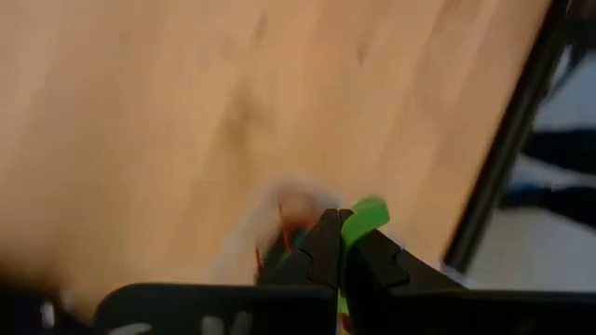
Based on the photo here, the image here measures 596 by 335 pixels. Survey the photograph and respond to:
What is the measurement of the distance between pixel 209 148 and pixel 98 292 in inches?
6.11

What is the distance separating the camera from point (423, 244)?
11.04 inches

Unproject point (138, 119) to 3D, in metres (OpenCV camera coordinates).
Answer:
(-0.134, -0.042, 0.247)

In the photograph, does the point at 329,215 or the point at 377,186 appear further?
the point at 377,186

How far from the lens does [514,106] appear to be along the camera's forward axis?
279 millimetres

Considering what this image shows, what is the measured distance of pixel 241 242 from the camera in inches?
10.34

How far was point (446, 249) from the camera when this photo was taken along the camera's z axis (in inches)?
11.15

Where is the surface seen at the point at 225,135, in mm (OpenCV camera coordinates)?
(-63, -30, 255)

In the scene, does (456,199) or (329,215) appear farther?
(456,199)

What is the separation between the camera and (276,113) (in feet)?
0.846

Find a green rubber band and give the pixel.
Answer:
(365, 216)

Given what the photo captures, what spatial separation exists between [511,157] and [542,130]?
0.126 ft

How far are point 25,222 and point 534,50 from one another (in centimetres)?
47.0

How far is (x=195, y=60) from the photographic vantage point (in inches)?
9.77

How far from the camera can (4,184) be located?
241 mm

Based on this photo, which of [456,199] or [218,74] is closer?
[218,74]

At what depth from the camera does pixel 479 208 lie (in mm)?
282

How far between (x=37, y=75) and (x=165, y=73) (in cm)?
9.8
